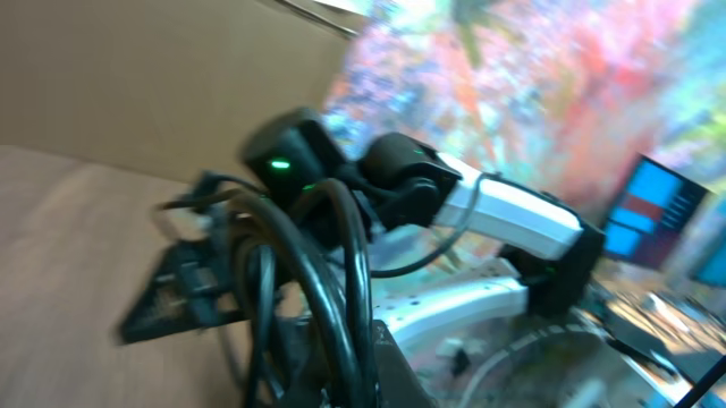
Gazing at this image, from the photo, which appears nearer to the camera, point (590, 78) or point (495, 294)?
point (495, 294)

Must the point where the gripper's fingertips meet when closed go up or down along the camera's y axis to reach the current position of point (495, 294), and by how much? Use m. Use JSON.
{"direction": "down", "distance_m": 0.069}

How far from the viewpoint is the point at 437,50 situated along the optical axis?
0.879 metres

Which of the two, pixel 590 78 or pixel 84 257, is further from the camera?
pixel 590 78

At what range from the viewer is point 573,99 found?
1.089 metres

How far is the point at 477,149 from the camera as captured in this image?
1072 millimetres

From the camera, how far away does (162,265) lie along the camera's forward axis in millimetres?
276

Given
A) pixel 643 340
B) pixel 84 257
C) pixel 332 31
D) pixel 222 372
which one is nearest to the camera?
pixel 222 372

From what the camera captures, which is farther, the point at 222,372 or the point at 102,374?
the point at 222,372

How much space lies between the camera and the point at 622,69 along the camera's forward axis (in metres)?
1.088

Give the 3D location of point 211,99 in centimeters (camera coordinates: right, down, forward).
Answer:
(-31.5, -21.8, 76.0)

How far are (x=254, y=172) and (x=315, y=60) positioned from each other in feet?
1.917

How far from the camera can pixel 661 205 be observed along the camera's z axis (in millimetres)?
1253

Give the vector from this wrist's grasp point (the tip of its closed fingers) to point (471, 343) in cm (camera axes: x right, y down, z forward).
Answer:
(47.0, 57.6, 151.1)

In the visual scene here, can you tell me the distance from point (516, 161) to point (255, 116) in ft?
2.599

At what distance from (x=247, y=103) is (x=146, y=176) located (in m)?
0.269

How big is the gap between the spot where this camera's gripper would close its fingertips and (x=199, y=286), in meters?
0.211

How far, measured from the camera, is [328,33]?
2.515 feet

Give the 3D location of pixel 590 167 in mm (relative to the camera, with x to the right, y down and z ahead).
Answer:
(784, -130, 1267)

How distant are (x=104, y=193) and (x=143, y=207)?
7.2 cm

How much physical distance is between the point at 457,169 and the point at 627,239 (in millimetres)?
1254

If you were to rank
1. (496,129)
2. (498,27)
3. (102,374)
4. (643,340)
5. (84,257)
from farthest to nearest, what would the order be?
(643,340), (496,129), (498,27), (84,257), (102,374)

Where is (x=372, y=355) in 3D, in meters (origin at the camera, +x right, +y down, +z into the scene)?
(0.002, 0.030, 0.072)

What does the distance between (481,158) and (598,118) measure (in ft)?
1.380

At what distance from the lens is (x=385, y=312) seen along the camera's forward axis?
1.347ft

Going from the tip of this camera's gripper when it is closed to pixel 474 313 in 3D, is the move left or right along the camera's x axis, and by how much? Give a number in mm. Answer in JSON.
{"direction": "right", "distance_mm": 128}

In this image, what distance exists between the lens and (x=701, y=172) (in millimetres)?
1501
